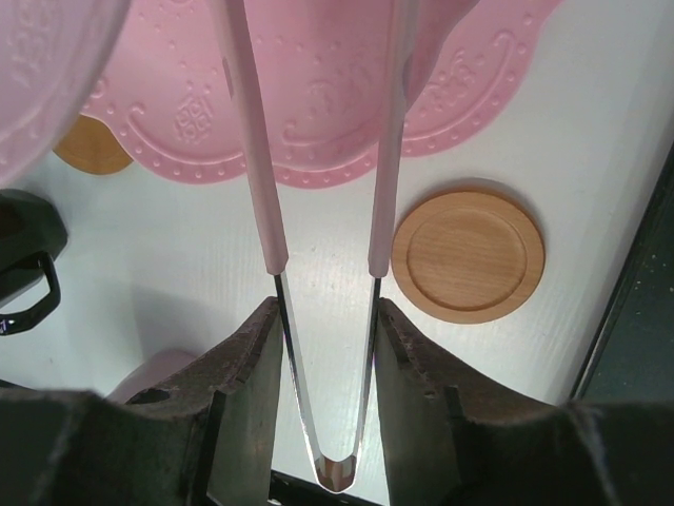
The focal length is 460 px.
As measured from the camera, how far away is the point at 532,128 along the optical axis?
239 millimetres

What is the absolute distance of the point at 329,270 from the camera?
1.010 ft

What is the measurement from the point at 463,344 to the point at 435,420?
0.257 meters

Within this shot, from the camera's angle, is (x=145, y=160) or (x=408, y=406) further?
(x=145, y=160)

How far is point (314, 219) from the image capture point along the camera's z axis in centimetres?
29.4

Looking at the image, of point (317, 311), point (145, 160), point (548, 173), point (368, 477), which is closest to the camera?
point (145, 160)

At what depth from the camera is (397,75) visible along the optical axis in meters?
0.107

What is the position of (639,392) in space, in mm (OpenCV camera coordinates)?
(192, 89, 287)

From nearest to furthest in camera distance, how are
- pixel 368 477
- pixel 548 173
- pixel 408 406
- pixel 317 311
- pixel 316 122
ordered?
1. pixel 408 406
2. pixel 316 122
3. pixel 548 173
4. pixel 317 311
5. pixel 368 477

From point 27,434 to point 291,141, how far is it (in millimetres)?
132

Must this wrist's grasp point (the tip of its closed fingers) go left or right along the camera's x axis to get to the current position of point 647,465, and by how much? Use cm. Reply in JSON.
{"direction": "right", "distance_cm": 2.4}

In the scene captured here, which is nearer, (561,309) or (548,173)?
(548,173)

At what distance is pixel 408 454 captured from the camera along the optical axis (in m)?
0.080

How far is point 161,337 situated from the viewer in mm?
377

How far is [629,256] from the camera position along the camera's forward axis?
0.810ft

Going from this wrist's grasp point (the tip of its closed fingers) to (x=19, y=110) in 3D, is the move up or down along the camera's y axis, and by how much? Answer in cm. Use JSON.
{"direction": "up", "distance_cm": 3.5}

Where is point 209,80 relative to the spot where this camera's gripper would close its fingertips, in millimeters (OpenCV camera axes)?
(-43, -78, 12)

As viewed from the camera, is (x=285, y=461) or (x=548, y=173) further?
(x=285, y=461)

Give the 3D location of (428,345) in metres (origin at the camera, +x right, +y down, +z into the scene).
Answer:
(0.021, 0.021, 0.103)

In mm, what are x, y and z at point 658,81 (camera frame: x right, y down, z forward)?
(155, -82, 217)

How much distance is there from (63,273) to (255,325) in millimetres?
334

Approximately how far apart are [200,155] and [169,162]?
0.014 m

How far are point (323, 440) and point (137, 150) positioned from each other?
0.933ft

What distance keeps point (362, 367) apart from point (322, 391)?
46 millimetres

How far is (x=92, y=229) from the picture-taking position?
1.136ft

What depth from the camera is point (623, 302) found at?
0.843ft

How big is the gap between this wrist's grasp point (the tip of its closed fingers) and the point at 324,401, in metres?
0.233
